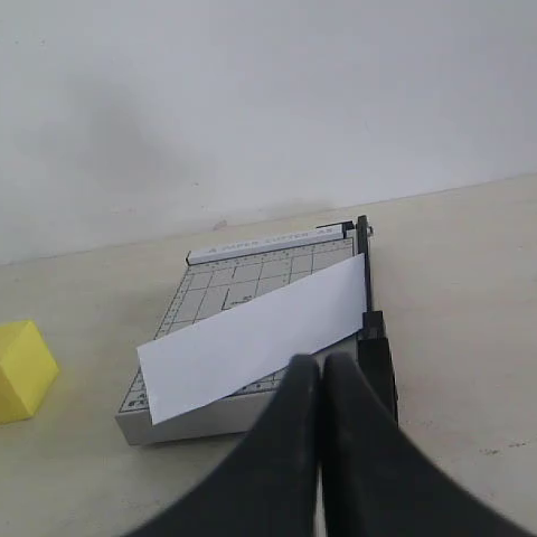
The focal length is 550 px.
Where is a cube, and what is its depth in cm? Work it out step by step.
Location: (7, 370)
Opposite edges: (13, 322), (13, 422)
Size in the image = 422 − 322 = 100 px
True size ≈ 8.4 cm
Distance = focal length × true size ÷ size in the image = 550 × 8.4 ÷ 100 = 46.2 cm
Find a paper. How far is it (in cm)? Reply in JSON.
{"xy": [253, 337], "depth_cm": 42.9}
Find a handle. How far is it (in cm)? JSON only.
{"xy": [378, 360], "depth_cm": 35.3}
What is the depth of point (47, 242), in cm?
75.3
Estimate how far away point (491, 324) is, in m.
0.441
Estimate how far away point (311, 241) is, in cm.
54.8
